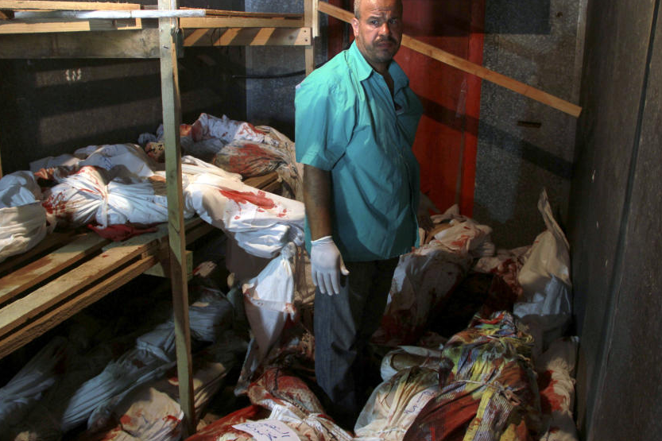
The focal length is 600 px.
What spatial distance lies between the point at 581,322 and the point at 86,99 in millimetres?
2757

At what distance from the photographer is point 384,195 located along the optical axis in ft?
7.51

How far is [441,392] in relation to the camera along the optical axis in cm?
213

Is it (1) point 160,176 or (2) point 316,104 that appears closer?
(2) point 316,104

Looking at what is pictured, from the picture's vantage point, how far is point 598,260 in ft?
7.36

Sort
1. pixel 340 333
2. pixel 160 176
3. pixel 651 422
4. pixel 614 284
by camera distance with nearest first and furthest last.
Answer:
pixel 651 422, pixel 614 284, pixel 340 333, pixel 160 176

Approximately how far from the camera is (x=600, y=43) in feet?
9.67

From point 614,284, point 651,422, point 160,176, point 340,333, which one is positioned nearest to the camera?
point 651,422

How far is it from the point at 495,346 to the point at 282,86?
3110mm

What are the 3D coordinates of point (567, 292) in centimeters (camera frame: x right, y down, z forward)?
(123, 38, 311)

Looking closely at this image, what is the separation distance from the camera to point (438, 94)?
4.44 m

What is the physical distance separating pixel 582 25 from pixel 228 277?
285 cm

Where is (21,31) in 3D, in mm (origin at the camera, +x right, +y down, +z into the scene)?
(-1172, -717, 2236)

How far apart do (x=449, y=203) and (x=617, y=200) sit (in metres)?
2.69

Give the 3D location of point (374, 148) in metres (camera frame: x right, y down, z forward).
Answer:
(0.16, -0.27, 2.21)

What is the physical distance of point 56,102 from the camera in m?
3.05

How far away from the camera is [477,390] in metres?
2.06

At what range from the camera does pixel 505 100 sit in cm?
428

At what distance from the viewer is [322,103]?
213 cm

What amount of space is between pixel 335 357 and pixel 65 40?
5.71ft

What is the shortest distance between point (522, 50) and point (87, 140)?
2.91 meters

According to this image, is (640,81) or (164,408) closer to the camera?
(640,81)

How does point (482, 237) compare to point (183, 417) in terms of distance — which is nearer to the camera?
point (183, 417)
